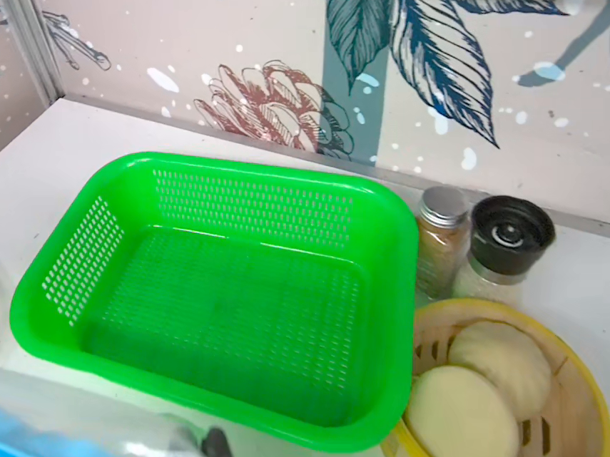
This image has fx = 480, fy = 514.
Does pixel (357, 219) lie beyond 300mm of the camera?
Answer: Yes.
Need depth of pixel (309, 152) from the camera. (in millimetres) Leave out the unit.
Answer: 758
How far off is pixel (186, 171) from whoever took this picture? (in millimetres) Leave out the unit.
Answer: 570
